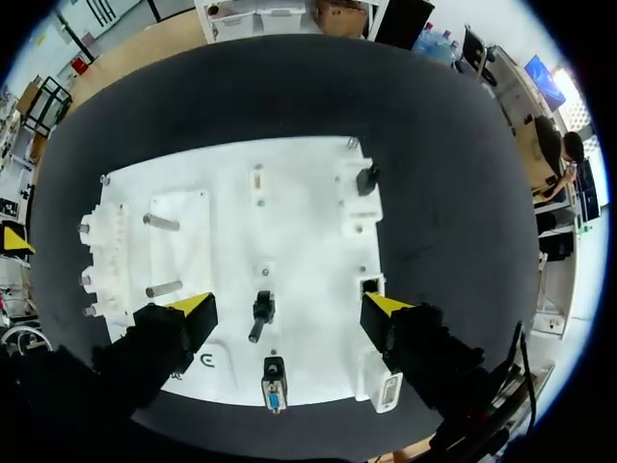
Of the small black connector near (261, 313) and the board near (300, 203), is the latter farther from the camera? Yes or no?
yes
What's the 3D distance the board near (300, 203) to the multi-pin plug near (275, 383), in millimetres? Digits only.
139
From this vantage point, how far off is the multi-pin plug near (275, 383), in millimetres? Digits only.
106
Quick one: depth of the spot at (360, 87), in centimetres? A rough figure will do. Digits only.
19
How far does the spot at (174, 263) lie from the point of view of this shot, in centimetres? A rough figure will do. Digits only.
15
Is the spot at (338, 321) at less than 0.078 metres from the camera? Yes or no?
no
